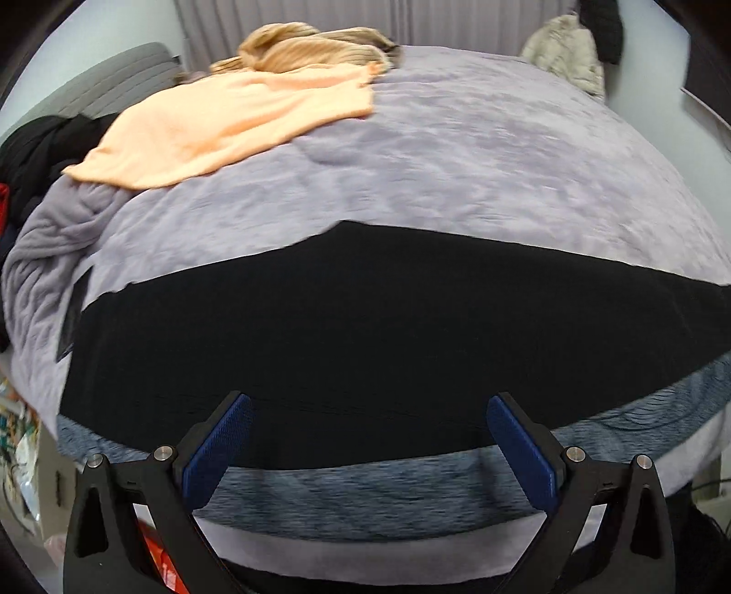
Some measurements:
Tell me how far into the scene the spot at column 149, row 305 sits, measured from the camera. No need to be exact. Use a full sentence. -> The distance from the camera to the spot at column 149, row 305 comes out to 18 centimetres.
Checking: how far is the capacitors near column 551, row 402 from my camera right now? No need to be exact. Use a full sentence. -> I can't spot any capacitors.
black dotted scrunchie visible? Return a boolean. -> False
